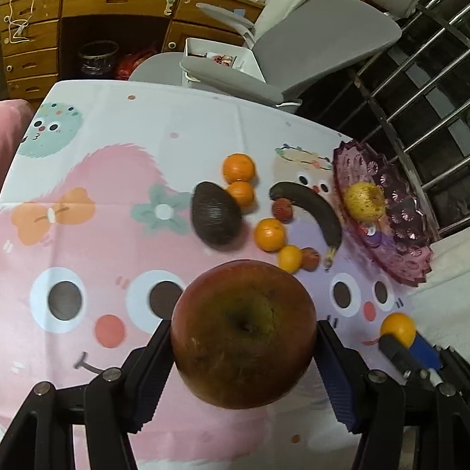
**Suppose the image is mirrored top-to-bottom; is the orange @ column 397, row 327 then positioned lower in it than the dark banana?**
no

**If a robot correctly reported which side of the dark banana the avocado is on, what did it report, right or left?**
left

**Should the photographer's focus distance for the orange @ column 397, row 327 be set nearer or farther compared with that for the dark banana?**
nearer

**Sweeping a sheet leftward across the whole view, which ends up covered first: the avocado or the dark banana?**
the dark banana

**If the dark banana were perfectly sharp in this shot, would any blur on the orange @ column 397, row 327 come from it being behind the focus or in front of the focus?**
in front of the focus

